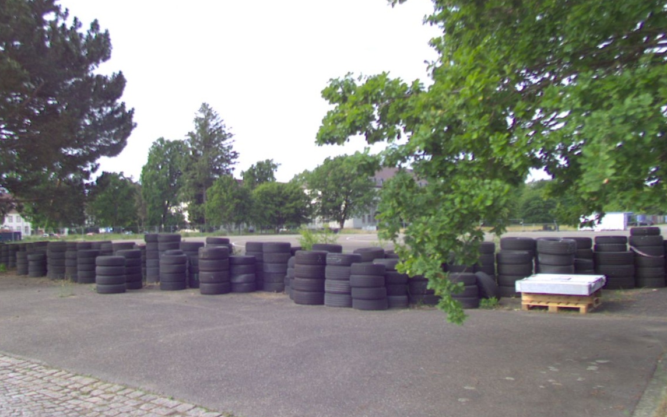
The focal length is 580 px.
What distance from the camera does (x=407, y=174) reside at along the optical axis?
15.9 feet

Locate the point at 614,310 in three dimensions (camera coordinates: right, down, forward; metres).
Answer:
(4.66, 1.68, 10.48)

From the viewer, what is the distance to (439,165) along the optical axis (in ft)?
15.9

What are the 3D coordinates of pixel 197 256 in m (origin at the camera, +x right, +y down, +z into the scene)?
(-3.43, 1.17, 14.34)

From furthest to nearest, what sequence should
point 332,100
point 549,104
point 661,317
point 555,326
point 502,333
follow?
point 661,317 → point 555,326 → point 502,333 → point 332,100 → point 549,104

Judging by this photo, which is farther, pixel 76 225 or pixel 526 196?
pixel 76 225

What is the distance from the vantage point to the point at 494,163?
189 inches

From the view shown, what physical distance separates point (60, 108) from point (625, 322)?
17.1 meters

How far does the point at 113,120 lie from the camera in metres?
23.0

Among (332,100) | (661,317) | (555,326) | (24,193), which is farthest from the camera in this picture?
(24,193)

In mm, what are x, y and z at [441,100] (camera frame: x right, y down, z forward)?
(882, -875, 5069)

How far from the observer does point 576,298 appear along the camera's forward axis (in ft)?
33.6

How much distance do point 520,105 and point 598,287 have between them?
6.08 metres

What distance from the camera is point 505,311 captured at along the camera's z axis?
10613mm

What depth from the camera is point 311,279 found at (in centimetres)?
1109

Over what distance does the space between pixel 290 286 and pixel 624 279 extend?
6821 mm

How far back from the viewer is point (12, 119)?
62.2ft

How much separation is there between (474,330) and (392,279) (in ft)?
7.72

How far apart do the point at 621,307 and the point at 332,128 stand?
23.5 feet

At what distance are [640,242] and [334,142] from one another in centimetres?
970

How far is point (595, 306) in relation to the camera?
10173mm

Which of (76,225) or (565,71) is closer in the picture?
(565,71)

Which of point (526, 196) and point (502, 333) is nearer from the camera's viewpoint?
point (526, 196)
